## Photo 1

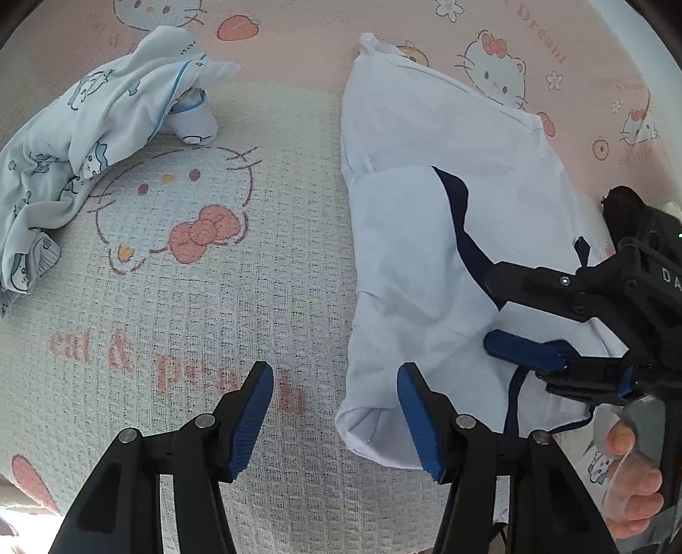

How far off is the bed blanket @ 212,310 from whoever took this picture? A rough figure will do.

about 139 mm

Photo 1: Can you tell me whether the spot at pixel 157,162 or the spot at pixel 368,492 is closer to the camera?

the spot at pixel 368,492

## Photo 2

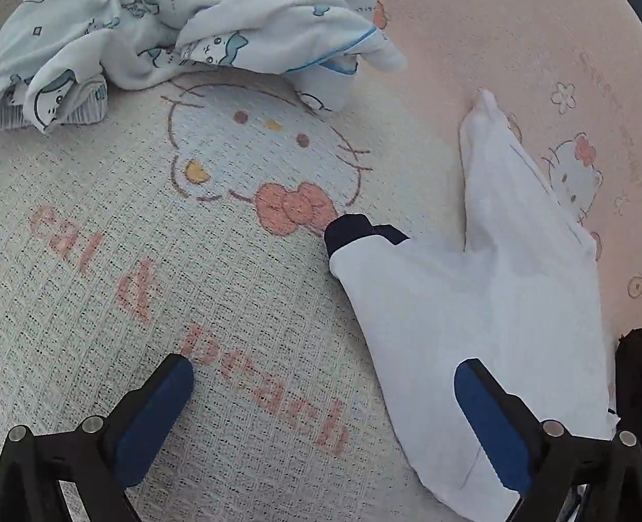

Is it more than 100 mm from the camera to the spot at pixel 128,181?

yes

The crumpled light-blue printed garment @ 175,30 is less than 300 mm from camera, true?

yes

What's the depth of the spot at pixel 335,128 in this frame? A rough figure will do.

about 210 mm

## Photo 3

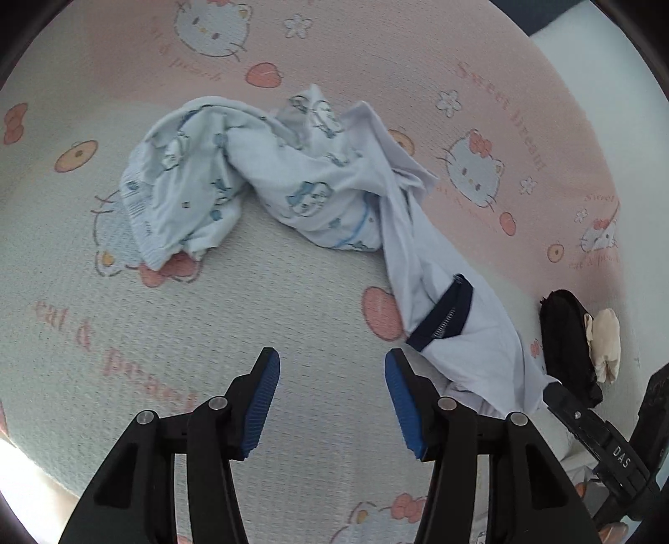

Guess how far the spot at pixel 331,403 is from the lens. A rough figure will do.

about 187 mm

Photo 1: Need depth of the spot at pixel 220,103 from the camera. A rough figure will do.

about 206 mm

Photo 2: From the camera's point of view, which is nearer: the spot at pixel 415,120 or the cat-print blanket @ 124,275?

the cat-print blanket @ 124,275

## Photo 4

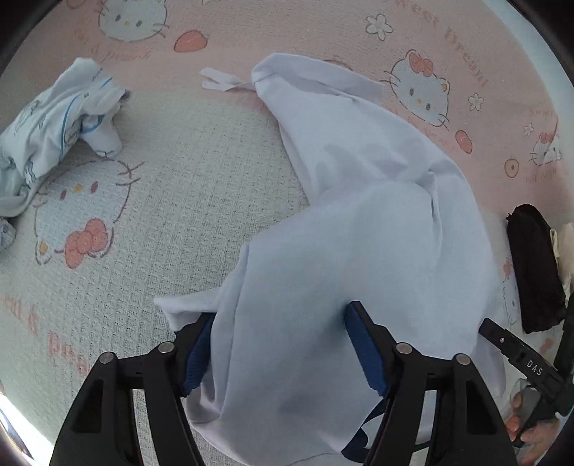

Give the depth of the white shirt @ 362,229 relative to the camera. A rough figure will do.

about 121 mm

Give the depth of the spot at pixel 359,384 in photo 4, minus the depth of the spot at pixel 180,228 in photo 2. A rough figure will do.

-26 mm

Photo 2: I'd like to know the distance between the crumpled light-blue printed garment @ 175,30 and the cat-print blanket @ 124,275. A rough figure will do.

about 167 mm

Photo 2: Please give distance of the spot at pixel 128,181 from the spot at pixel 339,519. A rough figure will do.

about 182 mm

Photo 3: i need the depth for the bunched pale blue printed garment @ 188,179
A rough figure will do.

about 152 mm

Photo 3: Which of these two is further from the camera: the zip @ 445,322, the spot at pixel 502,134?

the spot at pixel 502,134

